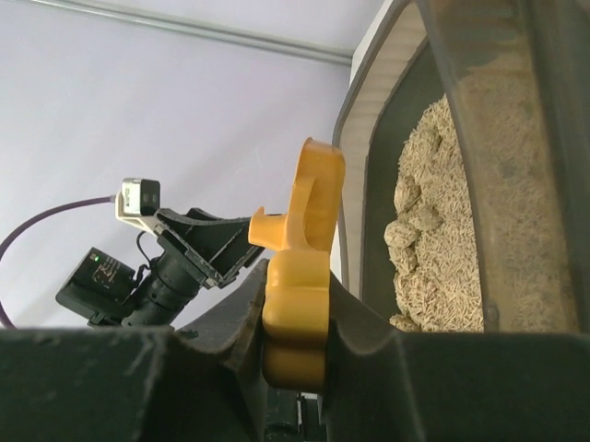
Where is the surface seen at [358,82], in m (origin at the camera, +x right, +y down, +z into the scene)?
(0.056, -0.129, 0.326)

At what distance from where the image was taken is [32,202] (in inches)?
31.74

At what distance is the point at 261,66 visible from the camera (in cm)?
89.6

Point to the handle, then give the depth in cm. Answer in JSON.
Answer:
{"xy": [300, 305], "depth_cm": 9.3}

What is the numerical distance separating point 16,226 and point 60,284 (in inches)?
6.47

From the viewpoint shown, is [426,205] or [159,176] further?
[159,176]

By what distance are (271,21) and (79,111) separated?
0.492 m

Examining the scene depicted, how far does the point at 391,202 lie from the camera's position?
40.9 centimetres

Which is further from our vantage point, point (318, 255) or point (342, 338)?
point (318, 255)

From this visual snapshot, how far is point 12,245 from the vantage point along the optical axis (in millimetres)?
798

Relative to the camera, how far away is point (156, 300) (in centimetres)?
39.4

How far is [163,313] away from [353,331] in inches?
14.46

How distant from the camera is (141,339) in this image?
0.036 meters

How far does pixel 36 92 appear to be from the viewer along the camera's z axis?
32.13 inches

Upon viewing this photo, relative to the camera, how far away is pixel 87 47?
32.86 inches

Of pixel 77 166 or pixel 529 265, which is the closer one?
pixel 529 265

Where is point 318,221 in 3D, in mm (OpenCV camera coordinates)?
(12, -1, 199)

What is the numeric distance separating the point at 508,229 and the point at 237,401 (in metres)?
0.136
